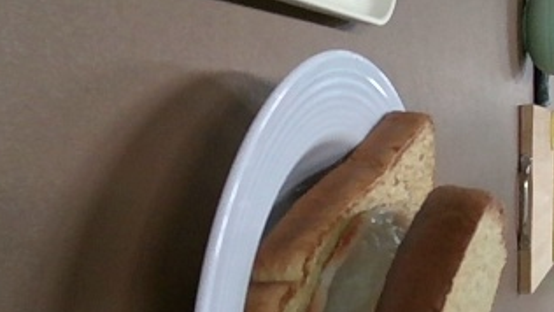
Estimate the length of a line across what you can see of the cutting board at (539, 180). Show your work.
Actual size ≈ 24.4 cm
Opposite edges: (539, 106), (539, 284)
Apparent size = 284 − 106 = 178 px
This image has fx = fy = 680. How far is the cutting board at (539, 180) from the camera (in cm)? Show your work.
Depth = focal length × actual size / apparent size = 680 × 24.4 / 178 = 93.2 cm
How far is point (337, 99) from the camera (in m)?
0.24
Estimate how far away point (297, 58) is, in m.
0.28
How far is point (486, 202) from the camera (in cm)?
21.5
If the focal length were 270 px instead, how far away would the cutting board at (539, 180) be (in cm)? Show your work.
Depth = focal length × actual size / apparent size = 270 × 24.4 / 178 = 37.0 cm
